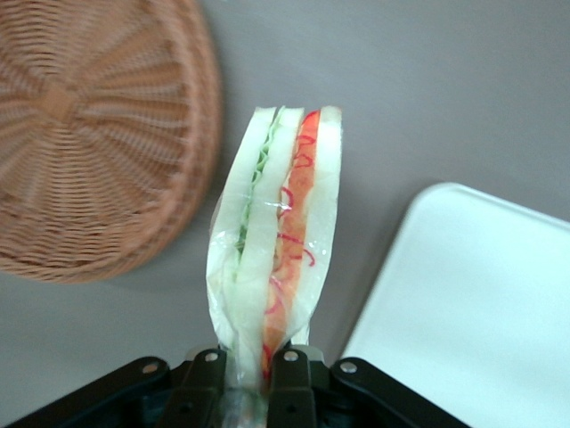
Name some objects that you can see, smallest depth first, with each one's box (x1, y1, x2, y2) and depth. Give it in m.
brown wicker basket: [0, 0, 221, 283], 0.291 m
white tray: [344, 184, 570, 428], 0.330 m

